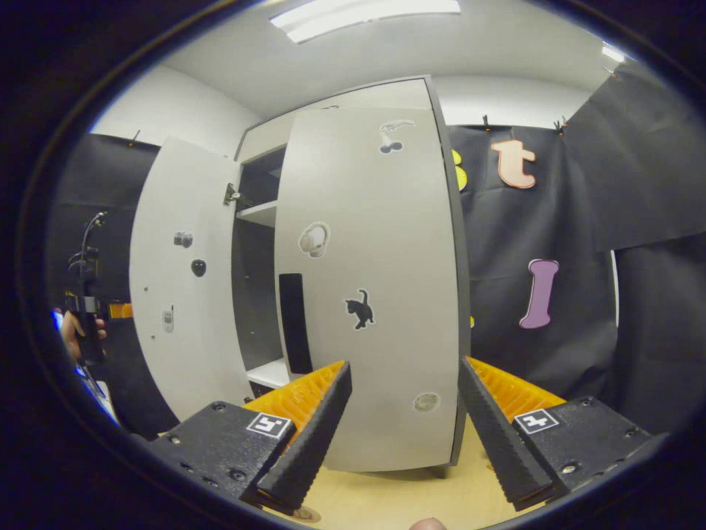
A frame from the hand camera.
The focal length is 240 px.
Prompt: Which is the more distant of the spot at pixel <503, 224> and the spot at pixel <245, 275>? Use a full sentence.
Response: From the camera's viewpoint, the farther of the spot at pixel <503, 224> and the spot at pixel <245, 275> is the spot at pixel <503, 224>.

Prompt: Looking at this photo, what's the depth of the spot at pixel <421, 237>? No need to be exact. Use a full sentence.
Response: The camera's distance to the spot at pixel <421, 237> comes out to 34 cm.

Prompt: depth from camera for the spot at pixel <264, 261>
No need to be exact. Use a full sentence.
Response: The picture puts the spot at pixel <264, 261> at a depth of 61 cm.

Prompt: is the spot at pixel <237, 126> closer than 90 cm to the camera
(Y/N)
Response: N

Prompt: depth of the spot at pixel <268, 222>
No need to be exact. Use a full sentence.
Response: The distance between the lens and the spot at pixel <268, 222> is 60 cm.

